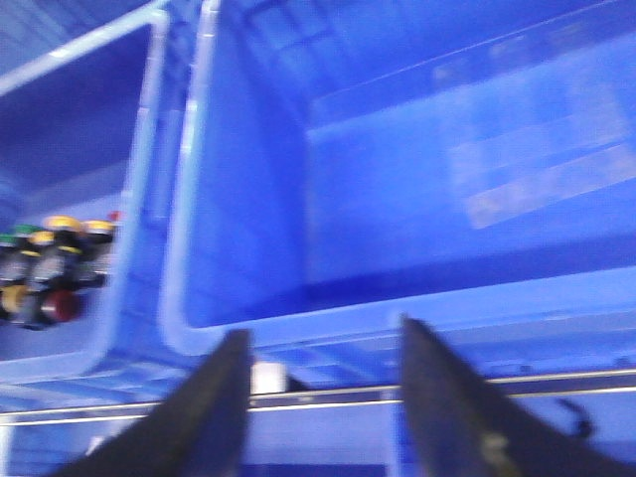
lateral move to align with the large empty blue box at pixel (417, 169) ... right by 3.5 in
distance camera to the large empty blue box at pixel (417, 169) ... 17.1 in
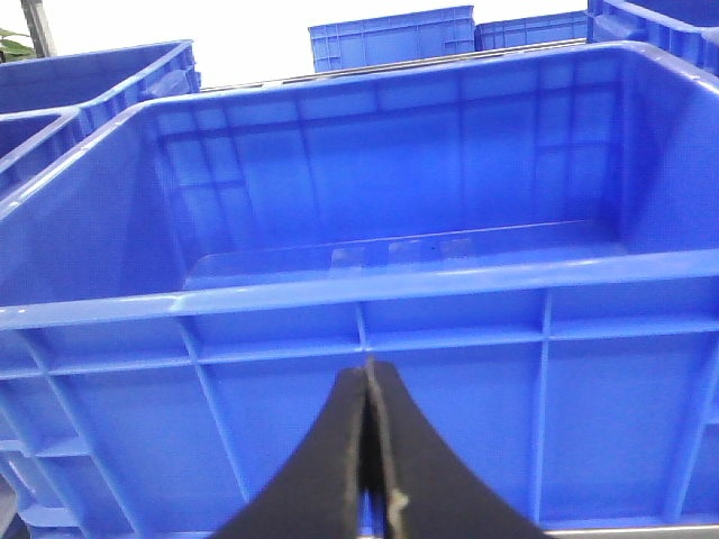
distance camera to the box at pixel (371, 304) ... 7.8 in
